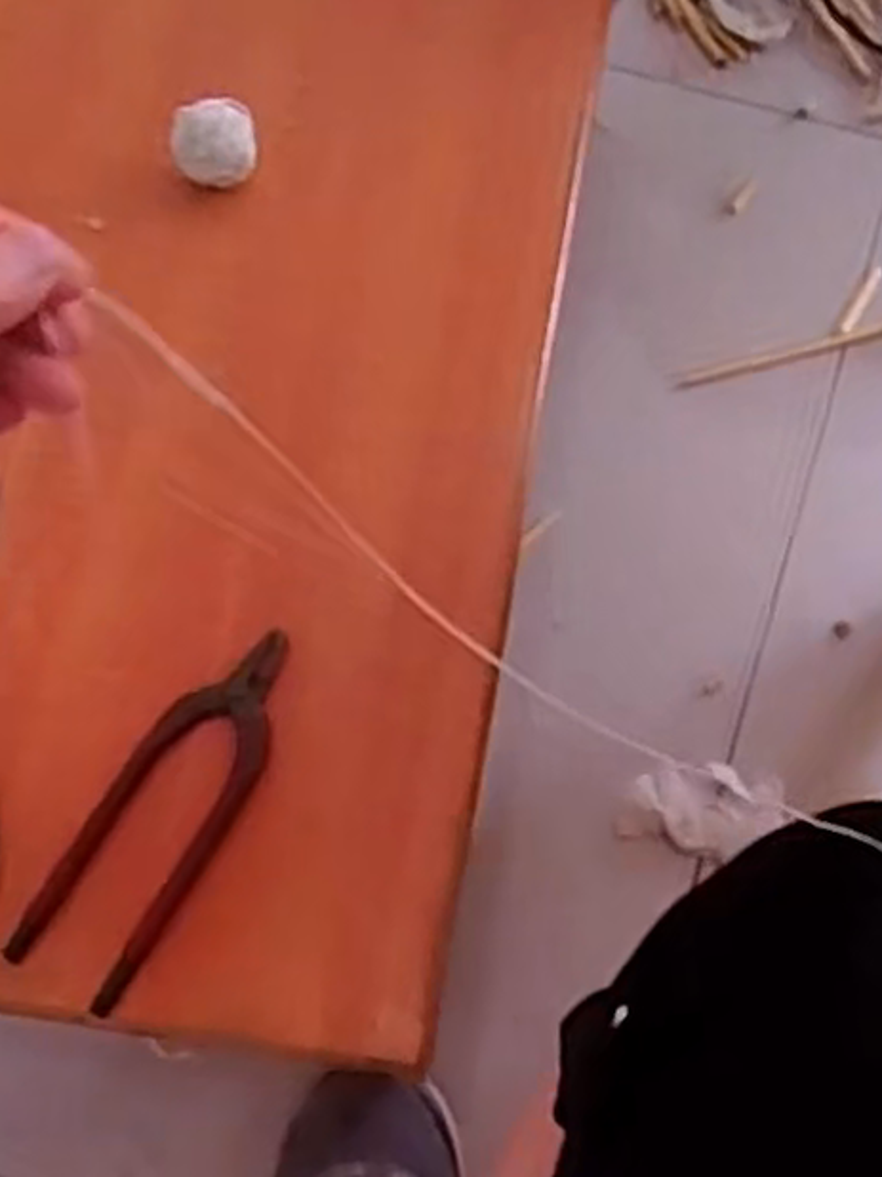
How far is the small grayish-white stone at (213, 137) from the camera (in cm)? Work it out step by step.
Edge pixels: (213, 96), (213, 189)
Actual size parallel to the image plane ≈ 4.3 cm
Size in the image = 189 - 96 = 93 px
Focal length ≈ 1380 px
Distance = focal length × actual size / size in the image = 1380 × 4.3 / 93 = 63.8 cm
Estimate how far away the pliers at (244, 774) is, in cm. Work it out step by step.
Edge pixels: (282, 631), (5, 959)
Actual size parallel to the image plane ≈ 16.6 cm
Size in the image = √((282 - 5)² + (959 - 631)²) = 429 px
Distance = focal length × actual size / size in the image = 1380 × 16.6 / 429 = 53.4 cm
